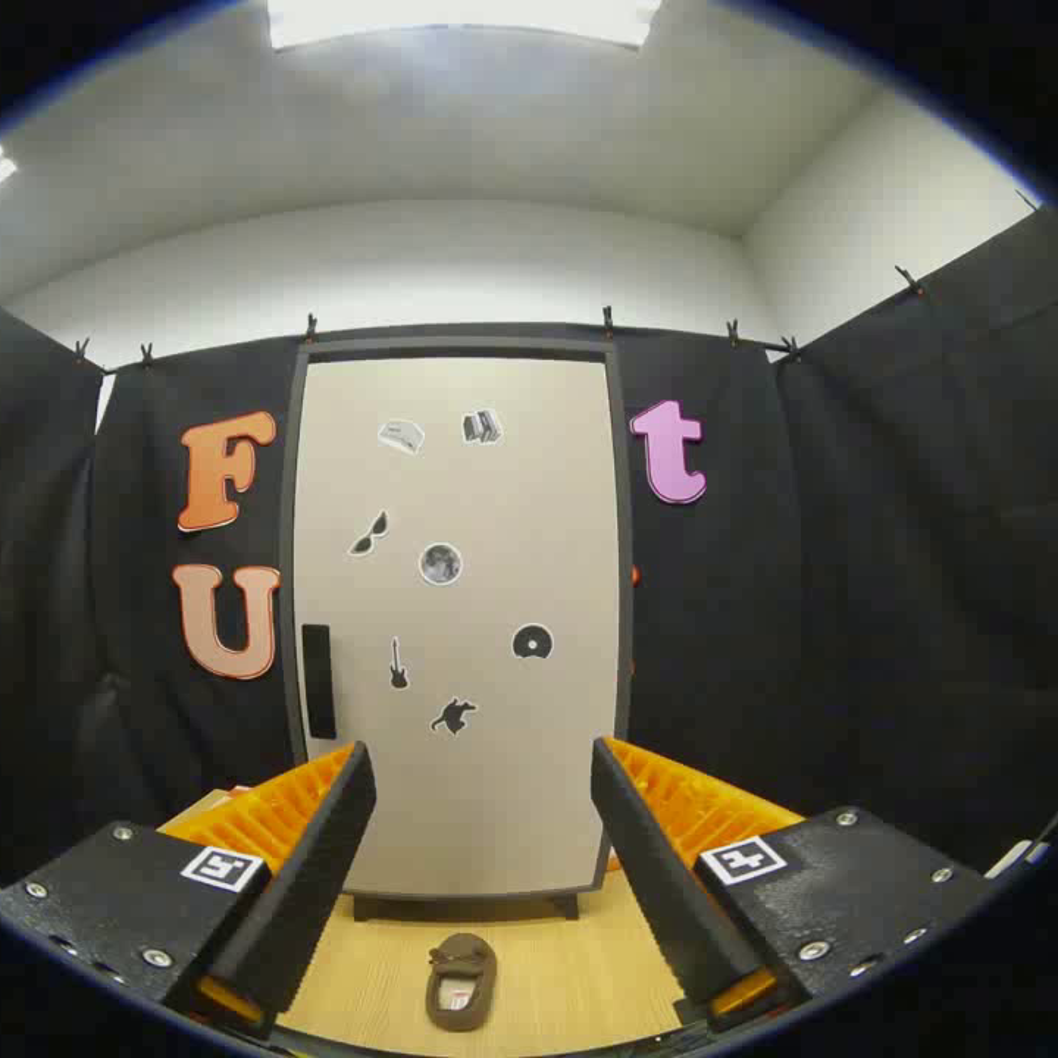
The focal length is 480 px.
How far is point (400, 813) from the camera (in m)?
0.48
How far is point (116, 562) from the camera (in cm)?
95.0
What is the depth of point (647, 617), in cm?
100.0
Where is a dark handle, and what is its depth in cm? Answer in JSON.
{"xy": [318, 681], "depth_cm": 46.8}
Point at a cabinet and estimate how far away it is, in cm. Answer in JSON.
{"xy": [459, 616], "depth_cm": 49.1}
